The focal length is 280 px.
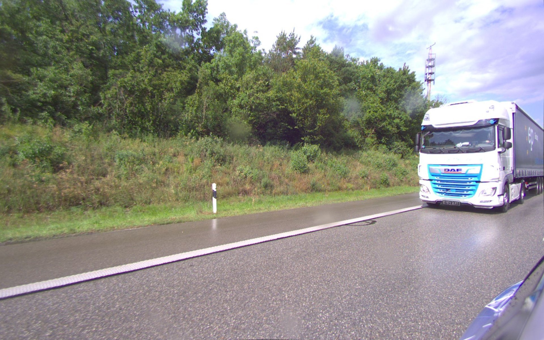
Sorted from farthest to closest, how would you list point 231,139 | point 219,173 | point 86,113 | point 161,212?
point 231,139
point 86,113
point 219,173
point 161,212

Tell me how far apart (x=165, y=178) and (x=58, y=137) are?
4791 mm

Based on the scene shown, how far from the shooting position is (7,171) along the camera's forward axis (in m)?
8.83

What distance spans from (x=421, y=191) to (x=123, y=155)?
39.8 feet

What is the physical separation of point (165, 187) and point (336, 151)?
15.1 m

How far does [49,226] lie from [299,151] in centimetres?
1633

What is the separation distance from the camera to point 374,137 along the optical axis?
2961 centimetres

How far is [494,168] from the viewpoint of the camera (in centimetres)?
913

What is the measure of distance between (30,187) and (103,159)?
10.4 ft

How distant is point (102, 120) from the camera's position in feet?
50.1

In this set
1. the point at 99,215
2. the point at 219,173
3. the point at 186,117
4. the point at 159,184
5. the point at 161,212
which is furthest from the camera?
the point at 186,117

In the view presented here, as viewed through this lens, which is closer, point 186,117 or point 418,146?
point 418,146

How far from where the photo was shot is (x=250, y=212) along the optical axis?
9391 millimetres

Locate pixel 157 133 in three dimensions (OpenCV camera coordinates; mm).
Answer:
(-6381, -1847, 16264)

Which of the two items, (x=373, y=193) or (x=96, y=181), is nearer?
(x=96, y=181)

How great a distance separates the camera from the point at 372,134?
29.5m

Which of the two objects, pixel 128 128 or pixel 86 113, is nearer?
pixel 86 113

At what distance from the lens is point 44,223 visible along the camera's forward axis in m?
7.79

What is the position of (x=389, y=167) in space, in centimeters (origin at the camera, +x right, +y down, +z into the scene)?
(1077, 4, 2499)

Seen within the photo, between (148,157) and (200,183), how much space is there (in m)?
2.60

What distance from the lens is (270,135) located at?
20.6 m

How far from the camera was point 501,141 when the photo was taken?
30.2 ft

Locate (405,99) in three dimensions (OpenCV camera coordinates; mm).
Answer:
(15784, -7466, 32404)
